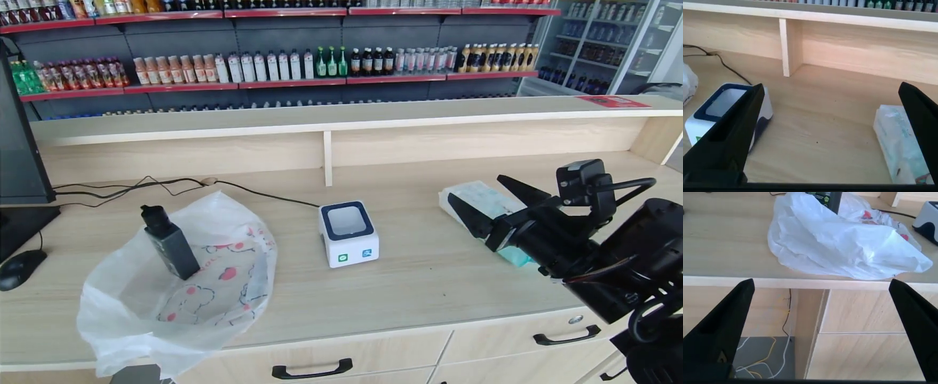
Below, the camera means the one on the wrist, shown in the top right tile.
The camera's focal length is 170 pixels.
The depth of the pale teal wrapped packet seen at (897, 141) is 248 millimetres.
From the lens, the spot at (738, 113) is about 92 millimetres away.
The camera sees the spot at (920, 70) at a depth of 451 millimetres.
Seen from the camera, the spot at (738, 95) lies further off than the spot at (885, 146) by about 52 millimetres.
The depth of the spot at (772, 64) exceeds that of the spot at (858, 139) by 252 millimetres.
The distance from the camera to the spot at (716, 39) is 634 millimetres.
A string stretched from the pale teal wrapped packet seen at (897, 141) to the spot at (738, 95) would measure 286 millimetres.
